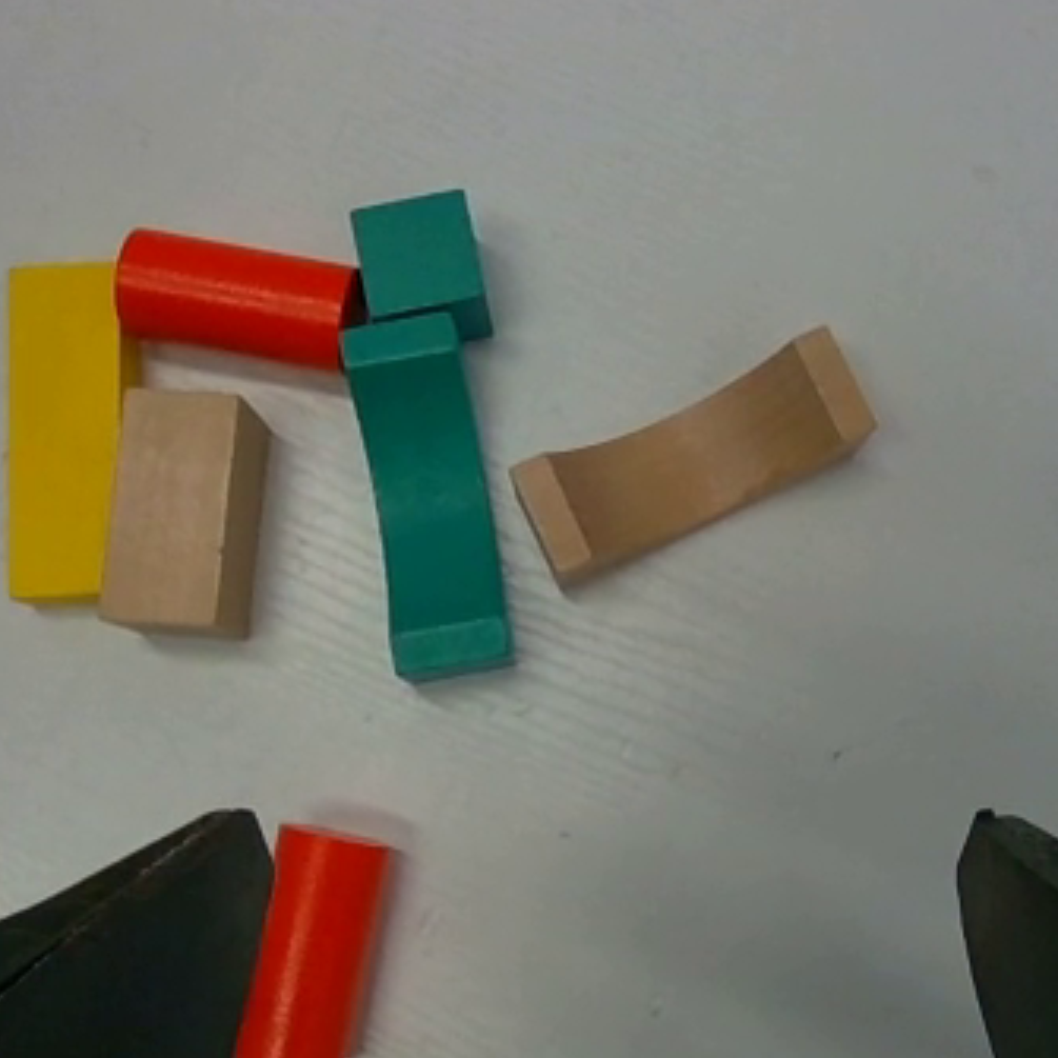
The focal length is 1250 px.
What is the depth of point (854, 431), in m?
0.260
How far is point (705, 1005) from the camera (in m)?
0.272
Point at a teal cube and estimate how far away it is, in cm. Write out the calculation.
Pixel: (421, 257)
Edge pixels: (360, 282), (482, 262)
Size in the image = sqrt((482 - 360)**2 + (282 - 262)**2) = 124 px
Real size ~ 2.6 cm
Depth = focal length * real size / size in the image = 1250 * 2.6 / 124 = 26.2 cm
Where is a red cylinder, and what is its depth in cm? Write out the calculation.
Pixel: (241, 298)
Edge pixels: (118, 280), (361, 320)
Size in the image = sqrt((361 - 118)**2 + (320 - 280)**2) = 246 px
Real size ~ 5.2 cm
Depth = focal length * real size / size in the image = 1250 * 5.2 / 246 = 26.4 cm
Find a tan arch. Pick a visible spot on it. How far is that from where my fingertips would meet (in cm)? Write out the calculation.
Where the fingertips would meet: at (605, 842), depth ~ 14.9 cm
Tan arch: at (696, 456), depth ~ 27.6 cm
Ahead = object depth - fingertip depth = 27.6 - 14.9 = 12.7 cm
Right of the fingertips ~ 2.0 cm
Down from the fingertips ~ -6.8 cm
Straight-line distance = sqrt(ahead**2 + right**2 + down**2) = sqrt(12.7**2 + 2.0**2 + (-6.8)**2) = 14.5 cm
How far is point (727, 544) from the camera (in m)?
0.281
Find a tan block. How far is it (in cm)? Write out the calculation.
Pixel: (187, 510)
Edge pixels: (172, 634), (199, 392)
Size in the image = sqrt((199 - 172)**2 + (634 - 392)**2) = 244 px
Real size ~ 5.1 cm
Depth = focal length * real size / size in the image = 1250 * 5.1 / 244 = 26.1 cm
